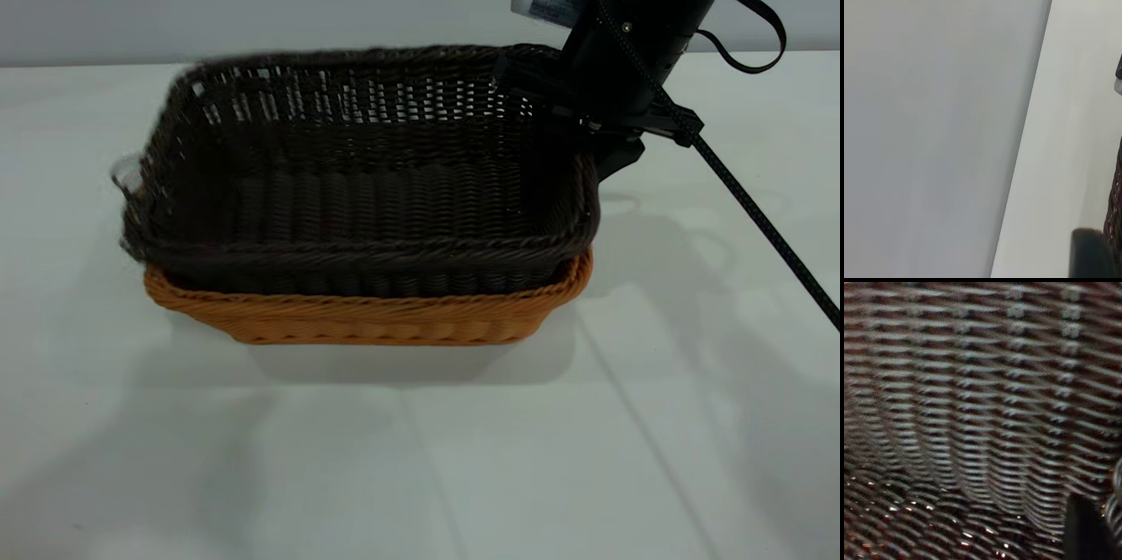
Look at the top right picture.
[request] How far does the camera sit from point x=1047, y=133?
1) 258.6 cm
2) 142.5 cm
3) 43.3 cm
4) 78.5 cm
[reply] 4
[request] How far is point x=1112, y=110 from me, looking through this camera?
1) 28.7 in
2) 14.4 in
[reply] 1
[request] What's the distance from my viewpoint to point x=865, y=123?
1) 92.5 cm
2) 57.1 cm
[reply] 2
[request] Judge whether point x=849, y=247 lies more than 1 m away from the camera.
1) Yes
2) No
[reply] 2
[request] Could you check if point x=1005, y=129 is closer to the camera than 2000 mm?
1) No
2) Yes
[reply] 2
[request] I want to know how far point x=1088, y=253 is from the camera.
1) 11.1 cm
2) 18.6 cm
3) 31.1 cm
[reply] 1
